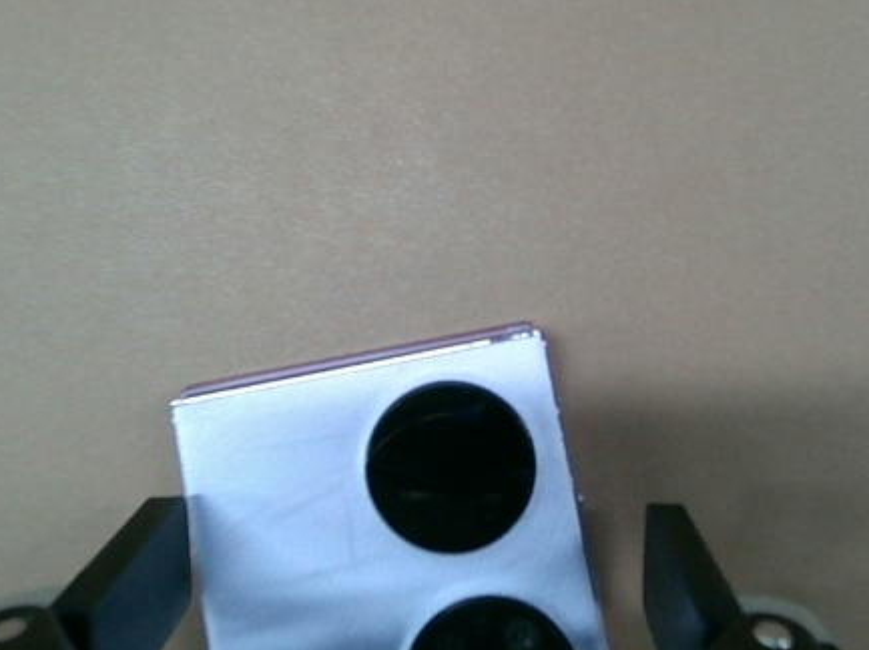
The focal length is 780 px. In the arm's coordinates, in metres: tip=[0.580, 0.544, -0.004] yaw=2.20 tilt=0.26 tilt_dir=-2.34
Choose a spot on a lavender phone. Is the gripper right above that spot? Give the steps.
Lavender phone: at (400, 508)
Where the gripper would land: (423, 522)
Error right in the image ~ -0.002 m
Error up in the image ~ 0.008 m
Image right, in the arm's axes = (cos(yaw), sin(yaw)) = (cos(2.20), sin(2.20)) = (-0.589, 0.808)
Image up, in the arm's axes = (-sin(yaw), cos(yaw)) = (-0.808, -0.589)
Move = error right * image right + error up * image up = -0.002 * (-0.589, 0.808) + 0.008 * (-0.808, -0.589) = (-0.005, -0.006) m
Target = tip + move = (0.580, 0.544) + (-0.005, -0.006) = (0.575, 0.538) m
Distance to move = sqrt((-0.005)**2 + (-0.006)**2) = 0.008 m
Lined up (within 0.02 m)? 0.008 < 0.02, so yes
